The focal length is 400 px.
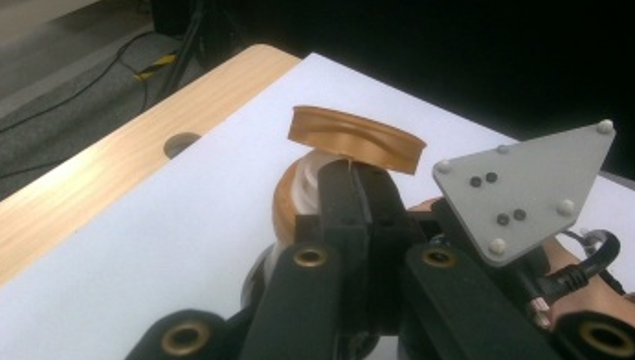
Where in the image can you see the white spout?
(314, 179)

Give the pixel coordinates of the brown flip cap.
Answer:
(358, 136)

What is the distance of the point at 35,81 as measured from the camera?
148.3 cm

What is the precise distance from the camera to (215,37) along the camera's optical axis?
4.912 feet

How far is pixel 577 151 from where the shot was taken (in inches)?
6.14

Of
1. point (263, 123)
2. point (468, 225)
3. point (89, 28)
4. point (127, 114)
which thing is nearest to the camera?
point (468, 225)

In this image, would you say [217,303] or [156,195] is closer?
[217,303]

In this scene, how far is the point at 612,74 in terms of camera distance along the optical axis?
0.837 m

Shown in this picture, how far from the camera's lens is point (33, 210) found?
1.281ft

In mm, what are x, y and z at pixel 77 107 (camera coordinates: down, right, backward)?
(-265, -875, -1424)

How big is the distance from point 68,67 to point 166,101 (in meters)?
1.357

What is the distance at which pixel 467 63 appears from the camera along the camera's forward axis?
96.9cm

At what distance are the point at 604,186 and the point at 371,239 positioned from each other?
52.7 cm

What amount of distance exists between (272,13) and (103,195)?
97.1 centimetres

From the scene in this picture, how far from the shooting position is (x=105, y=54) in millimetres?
1654

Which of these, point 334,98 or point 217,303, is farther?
point 334,98

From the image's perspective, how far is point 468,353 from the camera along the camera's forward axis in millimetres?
51

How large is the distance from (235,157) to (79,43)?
5.409 feet

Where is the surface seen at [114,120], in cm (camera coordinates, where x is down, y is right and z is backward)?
(-21.5, -73.0, -141.0)
